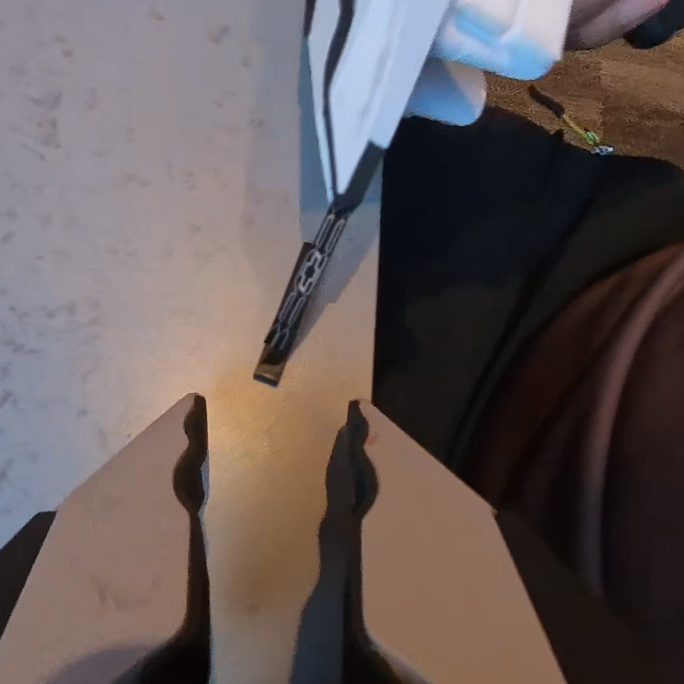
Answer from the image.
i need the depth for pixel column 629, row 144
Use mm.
1228 mm

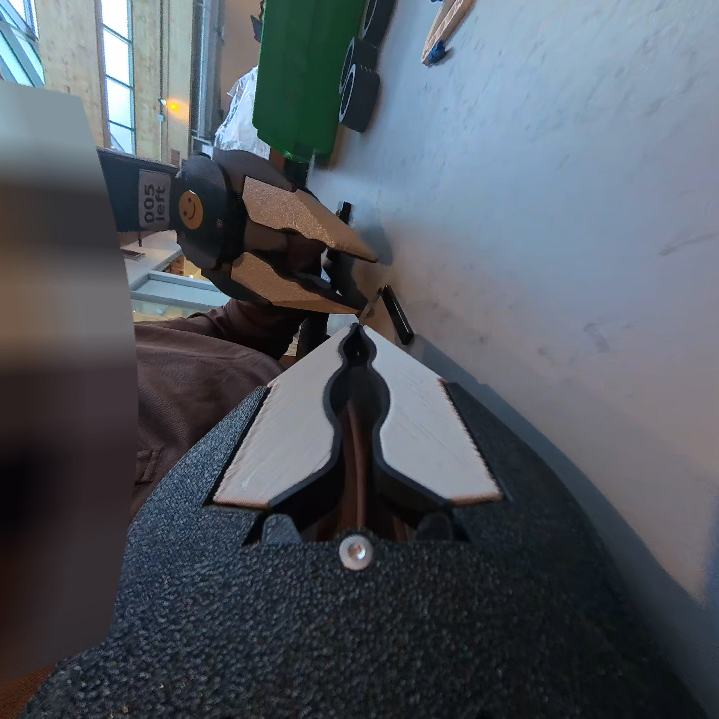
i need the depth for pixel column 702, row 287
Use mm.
57 mm

